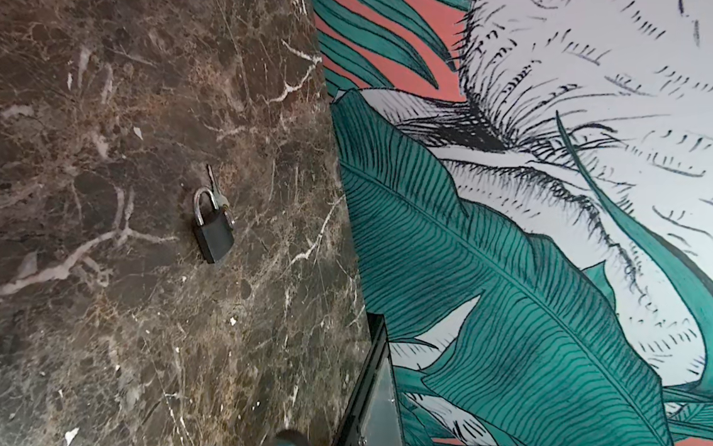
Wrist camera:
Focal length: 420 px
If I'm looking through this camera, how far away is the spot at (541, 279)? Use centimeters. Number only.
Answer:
66.6
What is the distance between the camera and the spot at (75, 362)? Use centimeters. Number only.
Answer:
19.5
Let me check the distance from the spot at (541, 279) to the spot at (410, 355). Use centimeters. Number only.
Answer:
24.4
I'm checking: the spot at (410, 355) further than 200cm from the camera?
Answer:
no
